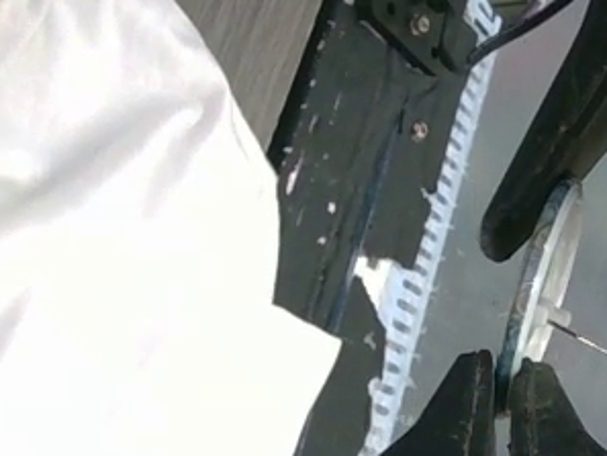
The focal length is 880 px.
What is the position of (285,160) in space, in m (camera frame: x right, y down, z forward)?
(-0.007, -0.030, 0.411)

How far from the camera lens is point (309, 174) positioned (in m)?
0.421

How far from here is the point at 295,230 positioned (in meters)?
0.415

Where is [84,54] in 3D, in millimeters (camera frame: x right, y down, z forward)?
(-72, -60, 331)

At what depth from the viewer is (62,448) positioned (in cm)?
33.1

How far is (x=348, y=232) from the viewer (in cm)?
43.9

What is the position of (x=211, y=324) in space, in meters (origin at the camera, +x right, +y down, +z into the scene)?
(-0.034, 0.038, 0.360)

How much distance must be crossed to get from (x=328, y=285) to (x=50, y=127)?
0.154 metres

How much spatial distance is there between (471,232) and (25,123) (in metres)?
0.275

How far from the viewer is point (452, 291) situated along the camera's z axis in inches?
19.86

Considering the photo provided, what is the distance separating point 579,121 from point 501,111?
414 mm

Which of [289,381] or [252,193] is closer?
[252,193]

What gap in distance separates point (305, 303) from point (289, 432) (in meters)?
0.059

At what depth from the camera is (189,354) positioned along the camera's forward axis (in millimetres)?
357

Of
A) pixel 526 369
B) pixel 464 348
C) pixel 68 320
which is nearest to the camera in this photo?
pixel 526 369

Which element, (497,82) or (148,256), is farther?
(497,82)

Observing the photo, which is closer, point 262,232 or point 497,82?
point 262,232

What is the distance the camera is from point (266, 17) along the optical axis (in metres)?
0.401

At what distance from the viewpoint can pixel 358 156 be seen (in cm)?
44.4

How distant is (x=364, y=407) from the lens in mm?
451

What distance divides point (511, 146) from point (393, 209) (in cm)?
12.5

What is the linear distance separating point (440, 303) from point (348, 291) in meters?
0.081

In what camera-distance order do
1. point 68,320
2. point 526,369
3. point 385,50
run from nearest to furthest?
point 526,369, point 68,320, point 385,50
